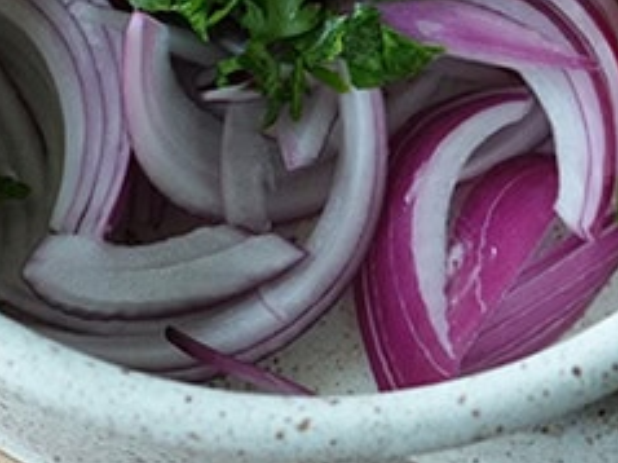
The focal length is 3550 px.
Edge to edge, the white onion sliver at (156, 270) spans 13 millimetres.
